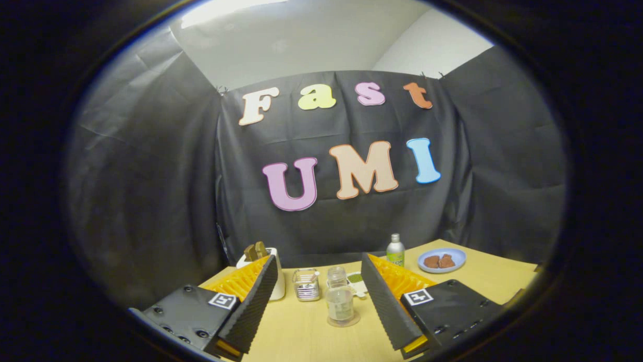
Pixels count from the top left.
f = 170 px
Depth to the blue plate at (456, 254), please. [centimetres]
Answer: 44.2 centimetres or so.
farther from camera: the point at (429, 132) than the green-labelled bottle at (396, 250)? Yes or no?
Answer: yes
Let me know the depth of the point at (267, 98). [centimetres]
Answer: 97.2 centimetres, roughly.
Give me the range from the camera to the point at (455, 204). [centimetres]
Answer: Roughly 79.1 centimetres from the viewpoint.
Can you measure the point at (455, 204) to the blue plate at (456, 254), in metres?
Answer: Close to 0.481 metres.
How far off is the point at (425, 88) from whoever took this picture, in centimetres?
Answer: I'd estimate 96.3 centimetres.
